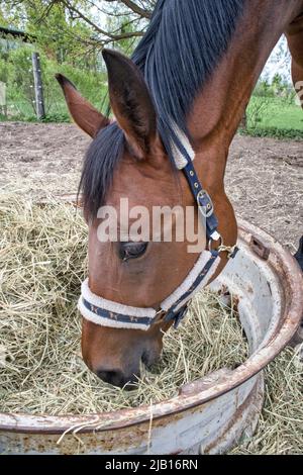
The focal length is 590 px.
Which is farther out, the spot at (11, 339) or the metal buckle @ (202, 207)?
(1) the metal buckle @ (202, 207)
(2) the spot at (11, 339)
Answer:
(2)
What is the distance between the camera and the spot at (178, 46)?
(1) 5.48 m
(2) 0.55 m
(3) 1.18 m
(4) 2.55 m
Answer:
(3)
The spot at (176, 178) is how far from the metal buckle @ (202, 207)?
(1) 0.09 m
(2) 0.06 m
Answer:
(1)
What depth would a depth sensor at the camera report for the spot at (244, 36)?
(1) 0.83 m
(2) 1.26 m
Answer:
(2)
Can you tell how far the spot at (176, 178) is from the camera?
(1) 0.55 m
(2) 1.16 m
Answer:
(2)
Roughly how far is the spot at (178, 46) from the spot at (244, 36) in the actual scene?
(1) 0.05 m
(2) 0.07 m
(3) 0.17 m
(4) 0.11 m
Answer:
(3)
